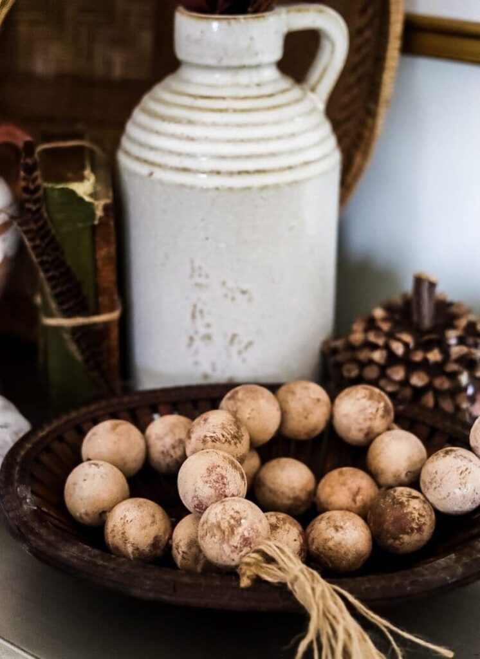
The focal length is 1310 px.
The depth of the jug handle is 37.1 inches.
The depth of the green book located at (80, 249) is 36.9 inches.
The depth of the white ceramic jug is 35.4 inches.
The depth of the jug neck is 35.1 inches.
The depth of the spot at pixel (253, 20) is 35.0 inches.
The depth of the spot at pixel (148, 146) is 36.0 inches.
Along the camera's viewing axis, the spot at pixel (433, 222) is 41.3 inches out.
